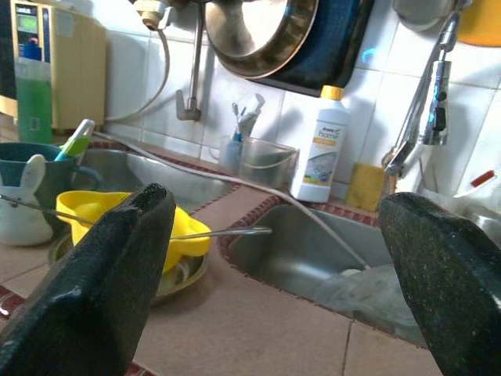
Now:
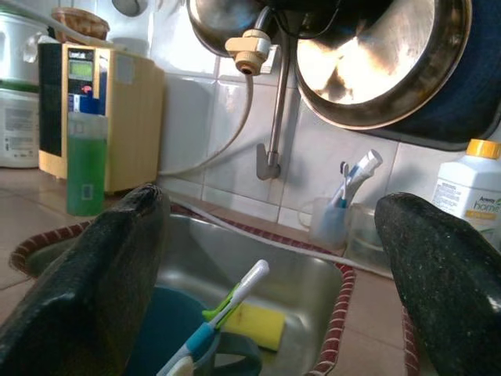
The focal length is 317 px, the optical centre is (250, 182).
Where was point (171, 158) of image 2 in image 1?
[115, 106]
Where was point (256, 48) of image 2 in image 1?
[154, 9]
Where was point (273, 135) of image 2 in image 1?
[192, 84]
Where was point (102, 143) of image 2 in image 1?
[45, 85]
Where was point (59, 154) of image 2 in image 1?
[15, 98]
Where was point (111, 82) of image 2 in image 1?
[53, 34]
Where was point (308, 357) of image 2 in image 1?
hidden
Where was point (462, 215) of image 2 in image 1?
[312, 141]
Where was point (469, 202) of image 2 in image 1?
[315, 131]
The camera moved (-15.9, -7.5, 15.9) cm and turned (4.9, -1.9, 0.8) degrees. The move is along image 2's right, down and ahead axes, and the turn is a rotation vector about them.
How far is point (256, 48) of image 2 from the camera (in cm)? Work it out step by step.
Same point in image 1: (154, 9)
Lens distortion: small
Without the rotation = (154, 9) rotated by (-4.9, 1.9, -0.8) degrees = (167, 45)
Parallax in x = 167 - 256 = -89 px
Pixels from centre = 167 - 250 = -83 px
Depth = (focal length * move right - pixels from centre * move ahead) / parallax = (317 * (-15.9) - (-83) * 15.9) / (-89) = (-5040.3 - (-1319.7)) / (-89) = -3720.6 / (-89) = 41.8 cm
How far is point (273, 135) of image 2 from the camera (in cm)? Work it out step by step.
Same point in image 1: (192, 84)
Lens distortion: small
Without the rotation = (192, 84) rotated by (-4.9, 1.9, -0.8) degrees = (203, 114)
Parallax in x = 203 - 273 = -70 px
Pixels from centre = 203 - 250 = -47 px
Depth = (focal length * move right - pixels from centre * move ahead) / parallax = (317 * (-15.9) - (-47) * 15.9) / (-70) = (-5040.3 - (-747.3)) / (-70) = -4293 / (-70) = 61.3 cm
